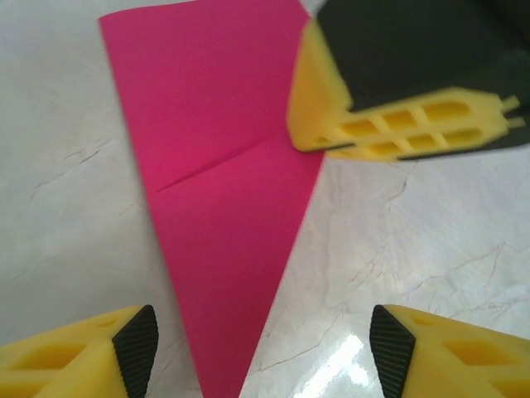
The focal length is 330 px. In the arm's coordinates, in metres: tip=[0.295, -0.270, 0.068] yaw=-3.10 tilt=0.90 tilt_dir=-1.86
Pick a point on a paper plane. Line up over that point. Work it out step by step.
Paper plane: pixel (224, 166)
Going straight down, the gripper lands at: (225, 325)
Gap right in the picture: about -0.003 m
Gap up in the picture: about 0.068 m
Picture right, in the arm's axes = (cos(yaw), sin(yaw)) = (cos(-3.10), sin(-3.10)) = (-0.999, -0.042)
Picture up, in the arm's axes = (-sin(yaw), cos(yaw)) = (0.042, -0.999)
Move = gap right * picture right + gap up * picture up = -0.003 * (-0.999, -0.042) + 0.068 * (0.042, -0.999) = (0.006, -0.068) m
Target = tip + move = (0.295, -0.270) + (0.006, -0.068) = (0.301, -0.338) m
Length of the move = sqrt(0.006^2 + (-0.068)^2) = 0.068 m
Lined up before the move (within 0.02 m)? 0.068 >= 0.02, so no
